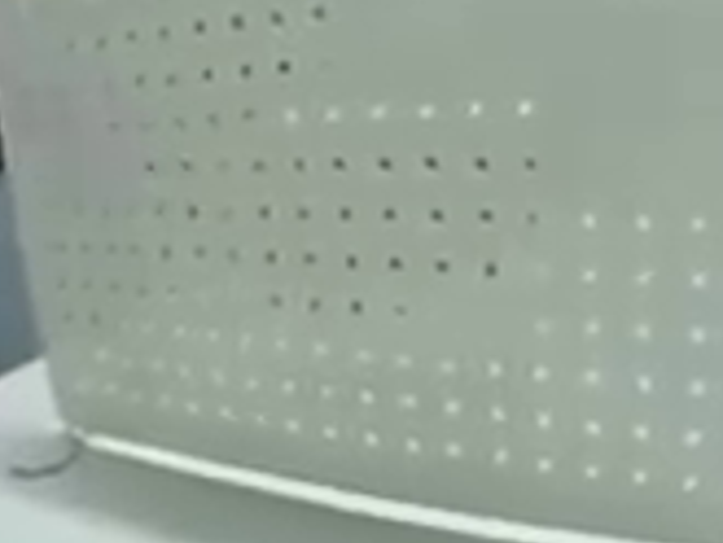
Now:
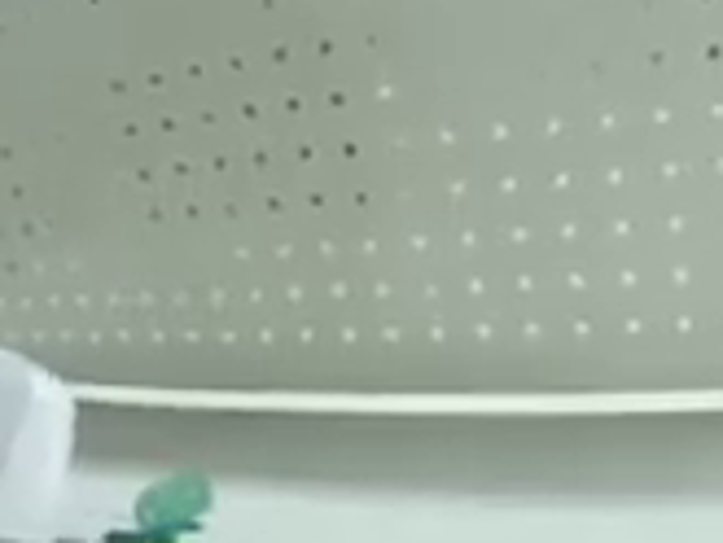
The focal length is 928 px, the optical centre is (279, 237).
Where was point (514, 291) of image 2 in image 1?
[631, 436]
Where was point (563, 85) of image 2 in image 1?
[718, 238]
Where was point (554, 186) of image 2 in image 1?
[689, 338]
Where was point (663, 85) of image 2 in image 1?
out of view
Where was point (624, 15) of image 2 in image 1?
out of view
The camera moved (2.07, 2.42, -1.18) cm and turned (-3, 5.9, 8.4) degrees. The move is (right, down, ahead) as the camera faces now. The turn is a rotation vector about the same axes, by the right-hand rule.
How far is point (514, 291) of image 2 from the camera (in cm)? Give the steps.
Same point in image 1: (631, 436)
Lens distortion: too large to triangulate
Estimated depth ≈ 44.8 cm
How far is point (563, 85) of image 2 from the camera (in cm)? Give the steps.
Same point in image 1: (718, 238)
Lens distortion: too large to triangulate
Estimated depth ≈ 39.7 cm
